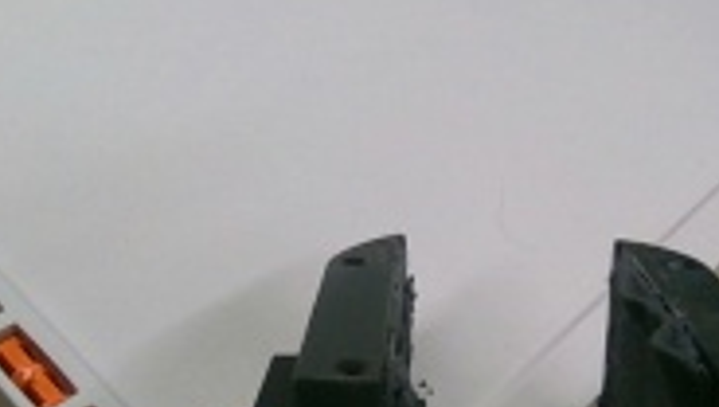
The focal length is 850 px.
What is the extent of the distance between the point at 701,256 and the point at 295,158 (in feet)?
0.220

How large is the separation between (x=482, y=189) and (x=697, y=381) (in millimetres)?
71

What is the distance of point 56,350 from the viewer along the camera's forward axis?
101 millimetres

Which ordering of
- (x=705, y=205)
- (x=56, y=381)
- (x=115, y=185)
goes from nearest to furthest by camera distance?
(x=56, y=381), (x=115, y=185), (x=705, y=205)

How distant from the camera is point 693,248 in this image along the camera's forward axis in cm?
13.6

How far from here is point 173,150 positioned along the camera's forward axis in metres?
0.131

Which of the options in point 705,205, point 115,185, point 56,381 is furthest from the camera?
point 705,205

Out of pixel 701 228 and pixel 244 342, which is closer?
pixel 244 342

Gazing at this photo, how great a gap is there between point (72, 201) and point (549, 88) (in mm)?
90

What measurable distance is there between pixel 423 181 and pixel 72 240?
0.177 feet

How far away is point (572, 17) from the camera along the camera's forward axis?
0.185 meters

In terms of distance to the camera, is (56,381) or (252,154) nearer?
(56,381)

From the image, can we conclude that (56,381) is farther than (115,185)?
No

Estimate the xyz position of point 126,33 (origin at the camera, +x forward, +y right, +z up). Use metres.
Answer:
(0.148, -0.038, 0.028)

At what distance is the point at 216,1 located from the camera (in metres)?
0.161

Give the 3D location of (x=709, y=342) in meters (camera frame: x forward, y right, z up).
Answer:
(0.073, 0.031, -0.012)

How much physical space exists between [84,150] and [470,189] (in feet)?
0.193

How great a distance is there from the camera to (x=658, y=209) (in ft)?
0.471

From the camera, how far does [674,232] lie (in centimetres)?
14.0

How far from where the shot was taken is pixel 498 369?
0.112m

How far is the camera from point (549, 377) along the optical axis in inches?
4.42

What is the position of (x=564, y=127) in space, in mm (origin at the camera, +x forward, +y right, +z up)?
(156, 38, 14)

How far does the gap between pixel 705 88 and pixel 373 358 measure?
0.421ft
